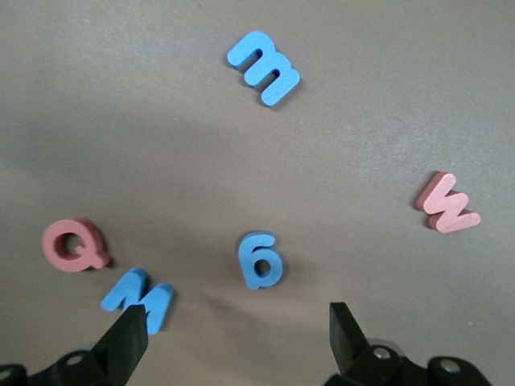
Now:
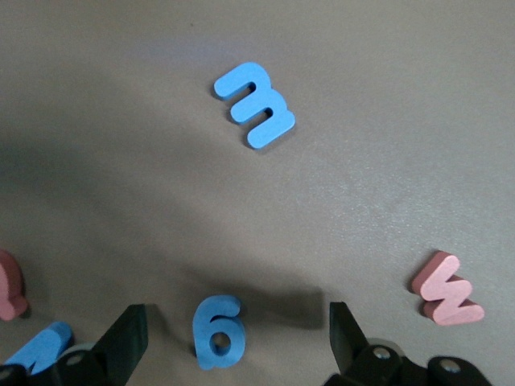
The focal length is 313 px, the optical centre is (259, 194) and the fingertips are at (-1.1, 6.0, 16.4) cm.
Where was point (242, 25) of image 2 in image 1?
out of view
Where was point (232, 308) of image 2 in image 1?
[269, 239]
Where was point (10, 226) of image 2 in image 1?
[85, 199]
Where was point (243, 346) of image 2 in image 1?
[281, 268]
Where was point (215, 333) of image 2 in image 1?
[257, 261]
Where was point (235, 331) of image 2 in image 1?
[273, 257]
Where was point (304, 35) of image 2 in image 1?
out of view
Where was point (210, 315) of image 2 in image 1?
[251, 247]
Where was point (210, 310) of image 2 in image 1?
[251, 243]
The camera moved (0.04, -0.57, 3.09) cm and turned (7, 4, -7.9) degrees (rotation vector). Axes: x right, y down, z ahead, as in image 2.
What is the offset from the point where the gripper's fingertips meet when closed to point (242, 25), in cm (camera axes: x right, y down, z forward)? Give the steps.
In image 1: out of view, so can't triangulate
Depth ≈ 14.7 cm
Right of the camera = (x - centre x) · depth / focal length = (242 - 259) · 14.7 / 313 = -0.8 cm
Down from the camera = (y - centre y) · depth / focal length = (25 - 194) · 14.7 / 313 = -7.9 cm
Offset = (right, down, depth) - fingertips = (-0.8, -7.9, 14.7) - (-1.1, 6.0, 16.4) = (0.3, -13.9, -1.7) cm
Would closing now pinch that exact spot? no
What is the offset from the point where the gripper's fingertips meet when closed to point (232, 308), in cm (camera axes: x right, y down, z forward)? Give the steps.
In image 1: (269, 239)
Lens distortion: small
Corrected for the turn = (269, 239) rotated by (-7, -4, 7.9) degrees = (238, 278)
Shift in y = 278 - 308 = -30 px
Pixels from centre = 278 - 194 = 84 px
Depth = (focal length · move down - pixels from centre · move ahead) / shift = (313 · (-0.57) - 84 · 3.09) / (-30) = (-178.41 - 259.56) / (-30) = -437.97 / (-30) = 14.6 cm
Right of the camera = (x - centre x) · depth / focal length = (232 - 259) · 14.6 / 313 = -1.3 cm
Down from the camera = (y - centre y) · depth / focal length = (308 - 194) · 14.6 / 313 = 5.3 cm
Offset = (right, down, depth) - fingertips = (-1.3, 5.3, 14.6) - (-1.1, 6.0, 16.4) = (-0.2, -0.7, -1.8) cm
Would closing now pinch that exact spot? yes
